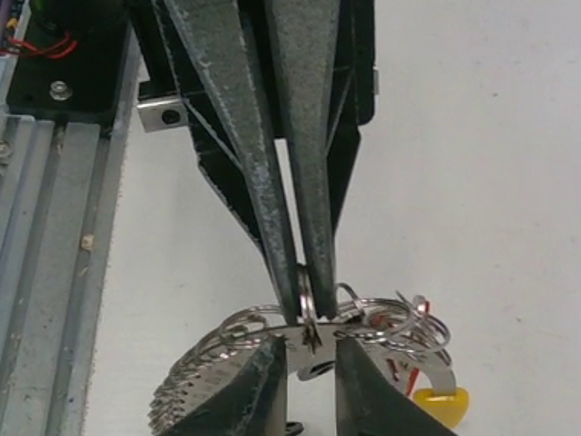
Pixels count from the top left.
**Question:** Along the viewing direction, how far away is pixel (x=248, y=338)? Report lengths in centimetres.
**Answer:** 16 centimeters

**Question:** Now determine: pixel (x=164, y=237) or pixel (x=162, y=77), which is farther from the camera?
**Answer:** pixel (x=164, y=237)

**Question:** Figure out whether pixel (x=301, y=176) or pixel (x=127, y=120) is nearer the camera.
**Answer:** pixel (x=301, y=176)

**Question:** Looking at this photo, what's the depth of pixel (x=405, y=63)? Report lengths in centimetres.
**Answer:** 48 centimeters

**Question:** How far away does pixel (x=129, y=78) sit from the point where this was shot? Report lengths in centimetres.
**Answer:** 44 centimeters

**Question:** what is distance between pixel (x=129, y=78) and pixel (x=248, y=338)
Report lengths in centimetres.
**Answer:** 33 centimeters

